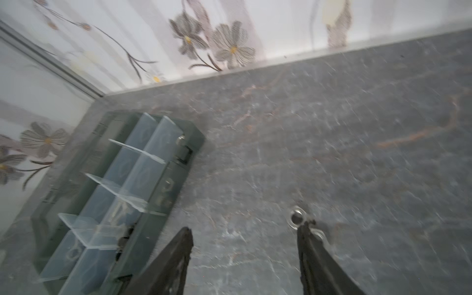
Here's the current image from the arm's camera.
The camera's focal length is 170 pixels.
1. left or right to line up w/ the silver nut @ [296, 218]? Tell me briefly.
My answer: right.
2. Along the line the hand is pointing, how far ahead of the fingertips does the silver nut @ [296, 218] lie in cm? Tell me briefly.
Estimated 9.1 cm.
